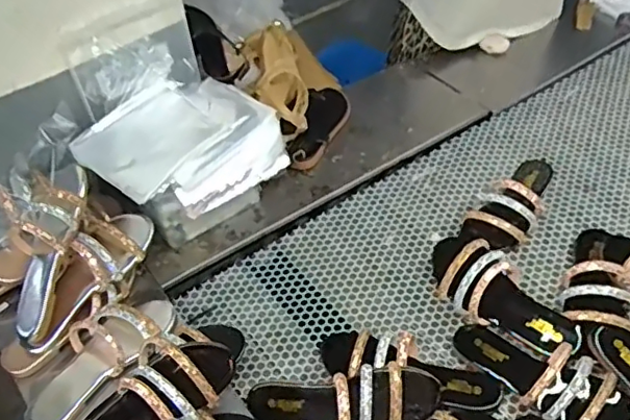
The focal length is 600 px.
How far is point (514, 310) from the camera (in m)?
0.83
